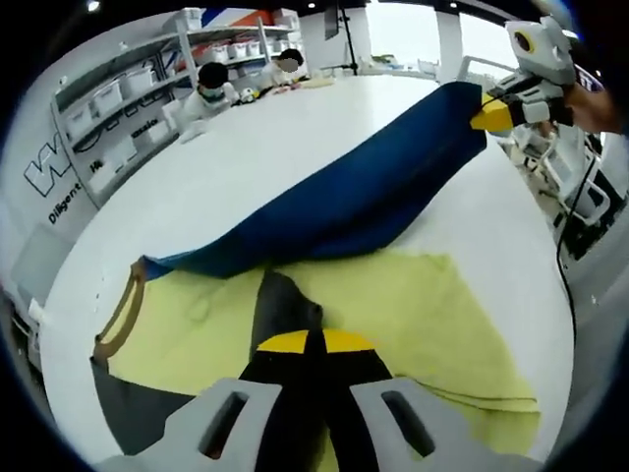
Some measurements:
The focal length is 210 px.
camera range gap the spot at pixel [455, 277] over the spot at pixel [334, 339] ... 4.7 cm
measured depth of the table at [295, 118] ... 48.8 cm
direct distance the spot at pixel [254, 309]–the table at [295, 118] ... 49.9 cm
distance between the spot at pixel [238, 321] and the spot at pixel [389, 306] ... 11.2 cm
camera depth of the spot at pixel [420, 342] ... 11.2 cm
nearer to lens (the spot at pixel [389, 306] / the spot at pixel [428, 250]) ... the spot at pixel [389, 306]
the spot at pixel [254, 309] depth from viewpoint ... 14.7 cm
